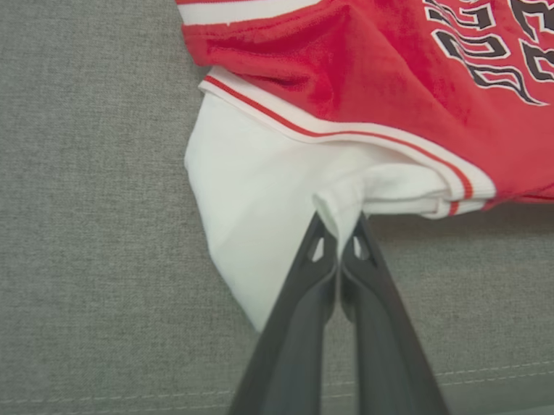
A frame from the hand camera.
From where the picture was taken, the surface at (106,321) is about 0.166 m away.
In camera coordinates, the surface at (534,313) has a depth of 0.173 m.
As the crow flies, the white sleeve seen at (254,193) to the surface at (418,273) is 0.092 m.
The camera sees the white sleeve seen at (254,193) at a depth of 0.167 m.
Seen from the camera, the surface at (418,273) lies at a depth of 0.174 m.
